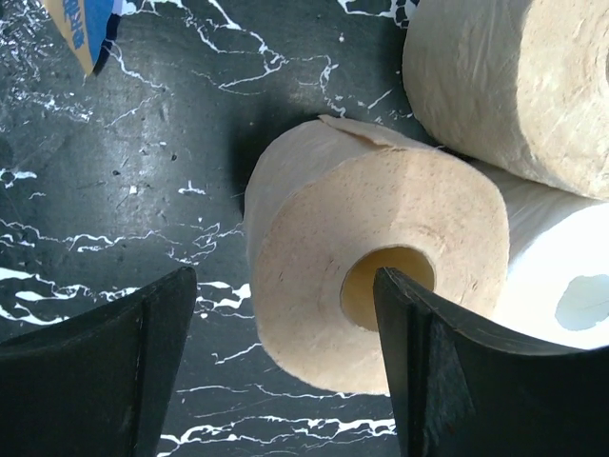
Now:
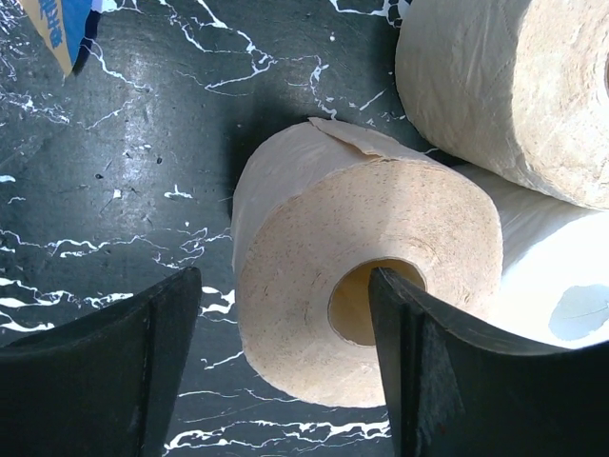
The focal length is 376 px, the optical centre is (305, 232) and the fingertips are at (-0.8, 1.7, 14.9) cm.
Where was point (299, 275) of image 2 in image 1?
[312, 261]
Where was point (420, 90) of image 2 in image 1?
[427, 88]
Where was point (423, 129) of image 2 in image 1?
[430, 126]
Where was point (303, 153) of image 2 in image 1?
[315, 146]
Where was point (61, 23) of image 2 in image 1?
[83, 25]
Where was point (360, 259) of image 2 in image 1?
[371, 246]
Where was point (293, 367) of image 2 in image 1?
[306, 352]
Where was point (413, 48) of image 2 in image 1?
[420, 46]
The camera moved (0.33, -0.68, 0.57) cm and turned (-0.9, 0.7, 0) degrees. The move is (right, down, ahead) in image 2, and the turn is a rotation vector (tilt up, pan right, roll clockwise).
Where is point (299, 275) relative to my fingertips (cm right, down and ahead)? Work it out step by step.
In image 1: (312, 261)
Lens distortion: small
Without the rotation = (312, 261) rotated by (0.9, -0.7, 0) degrees = (307, 255)
Disparity in y = 255 - 275 = -20 px
Pixels from centre = 255 - 232 = 23 px
Depth = (focal length * move down - pixels from centre * move ahead) / disparity = (376 * (-0.68) - 23 * 0.57) / (-20) = (-255.68 - 13.11) / (-20) = -268.79 / (-20) = 13.4 cm
Right of the camera = (x - centre x) * depth / focal length = (299 - 305) * 13.4 / 376 = -0.2 cm
Down from the camera = (y - centre y) * depth / focal length = (275 - 232) * 13.4 / 376 = 1.5 cm
Offset = (right, down, depth) - fingertips = (-0.2, 1.5, 13.4) - (-0.8, 1.7, 14.9) = (0.6, -0.2, -1.5) cm
Between the fingers? maybe
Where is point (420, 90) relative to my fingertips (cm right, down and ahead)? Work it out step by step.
In image 1: (427, 88)
Lens distortion: small
Without the rotation = (427, 88) rotated by (0.9, -0.7, 0) degrees = (423, 82)
Disparity in y = 82 - 90 = -8 px, too small to triangulate
Estimated depth ≈ 19.2 cm
Right of the camera = (x - centre x) * depth / focal length = (420 - 305) * 19.2 / 376 = 5.9 cm
Down from the camera = (y - centre y) * depth / focal length = (90 - 232) * 19.2 / 376 = -7.3 cm
Offset = (right, down, depth) - fingertips = (5.9, -7.3, 19.2) - (-0.8, 1.7, 14.9) = (6.7, -9.0, 4.3) cm
Between the fingers? no
